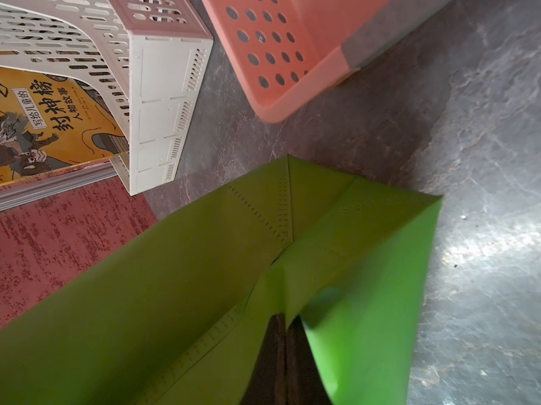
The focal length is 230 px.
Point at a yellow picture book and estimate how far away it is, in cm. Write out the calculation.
Position in the image: (39, 124)
Endpoints: (25, 71), (51, 171)
Size in the image = sqrt((51 - 25)^2 + (171 - 71)^2) = 103 px
True size: about 13.6 cm
Depth = focal length * true size / size in the image = 230 * 13.6 / 103 = 30.4 cm
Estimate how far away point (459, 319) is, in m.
0.194
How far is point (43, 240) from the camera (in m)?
0.612
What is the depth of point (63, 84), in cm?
32.3
